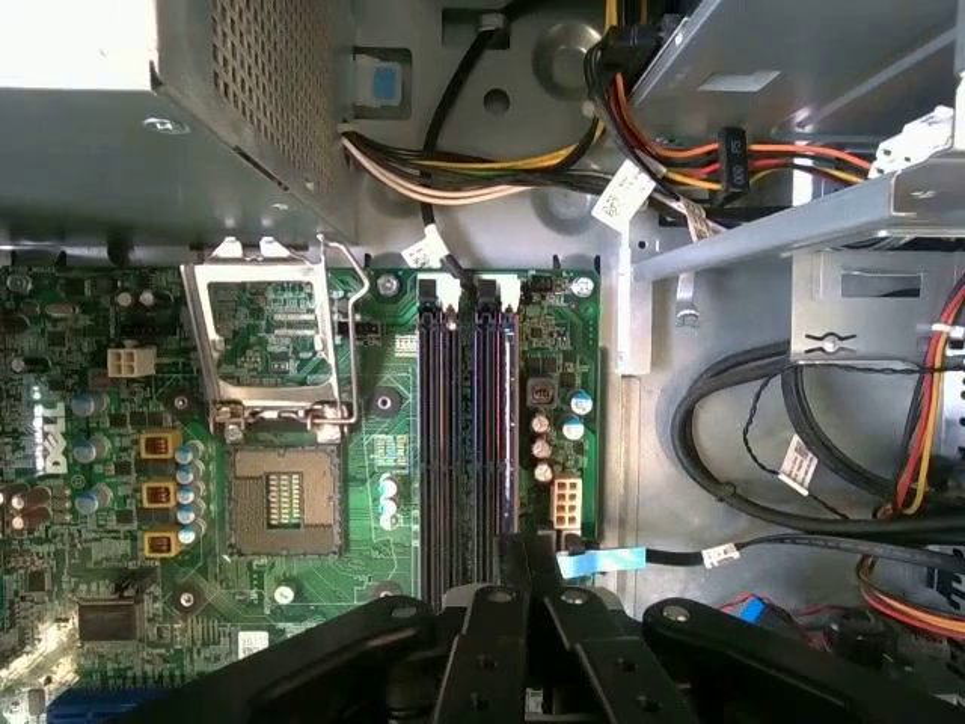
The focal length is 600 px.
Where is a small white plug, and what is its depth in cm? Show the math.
Position in the image: (569, 506)
Edge pixels: (566, 475), (566, 530)
Size in the image = 530 - 475 = 55 px
Real size ~ 2.0 cm
Distance = focal length * real size / size in the image = 600 * 2.0 / 55 = 21.8 cm
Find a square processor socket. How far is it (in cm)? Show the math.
Position in the image: (279, 506)
Edge pixels: (231, 500), (338, 500)
Size in the image = 338 - 231 = 107 px
Real size ~ 3.9 cm
Distance = focal length * real size / size in the image = 600 * 3.9 / 107 = 21.9 cm
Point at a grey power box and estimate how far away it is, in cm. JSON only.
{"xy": [91, 136], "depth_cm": 9.5}
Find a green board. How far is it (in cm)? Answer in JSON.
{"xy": [91, 454], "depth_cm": 20.8}
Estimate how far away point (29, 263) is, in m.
0.214
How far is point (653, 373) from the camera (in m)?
0.241
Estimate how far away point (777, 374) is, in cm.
24.1
